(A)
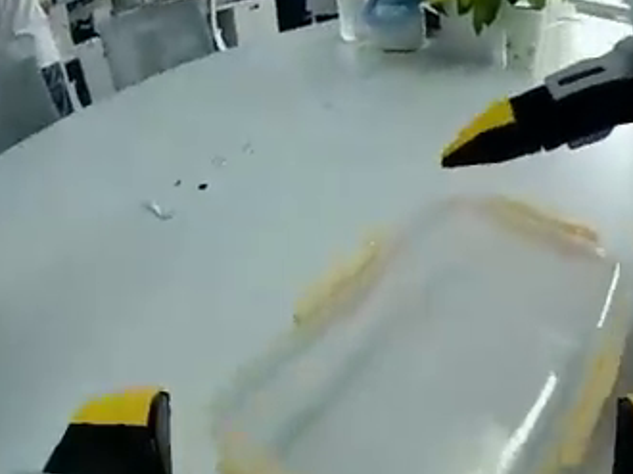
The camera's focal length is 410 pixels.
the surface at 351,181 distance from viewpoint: 37.3 cm
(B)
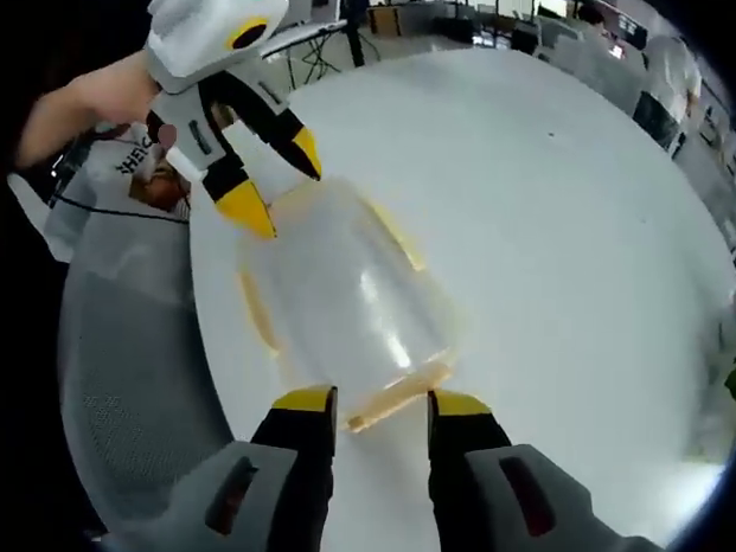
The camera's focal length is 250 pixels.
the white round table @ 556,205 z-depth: 23.6 cm
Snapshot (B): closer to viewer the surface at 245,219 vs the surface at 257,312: the surface at 245,219
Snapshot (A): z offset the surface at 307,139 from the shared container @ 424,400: 26.6 cm
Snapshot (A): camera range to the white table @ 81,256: 34.3 cm
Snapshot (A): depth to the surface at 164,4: 151.8 cm
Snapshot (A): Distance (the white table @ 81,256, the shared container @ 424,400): 32.3 cm
